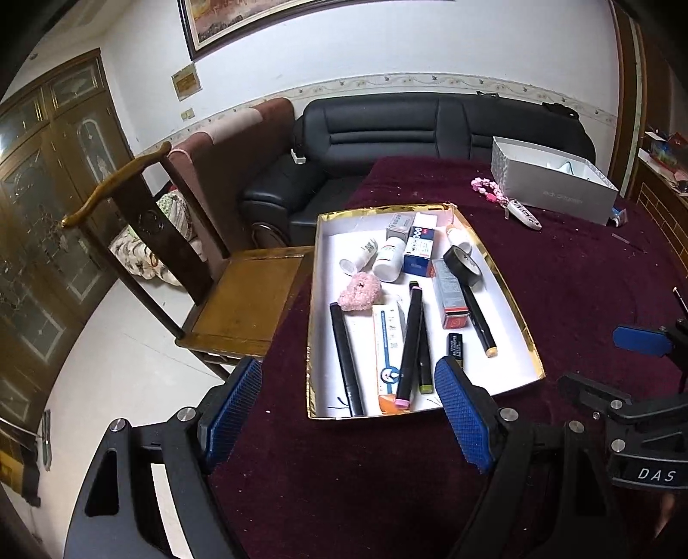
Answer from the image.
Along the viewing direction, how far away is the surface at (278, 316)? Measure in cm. 71.3 cm
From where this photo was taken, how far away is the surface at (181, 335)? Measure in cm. 70.7 cm
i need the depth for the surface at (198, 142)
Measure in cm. 93.0 cm
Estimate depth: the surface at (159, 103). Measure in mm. 1619 mm
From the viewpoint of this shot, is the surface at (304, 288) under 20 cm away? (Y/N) N
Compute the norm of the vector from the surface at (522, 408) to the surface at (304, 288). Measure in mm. 317 mm
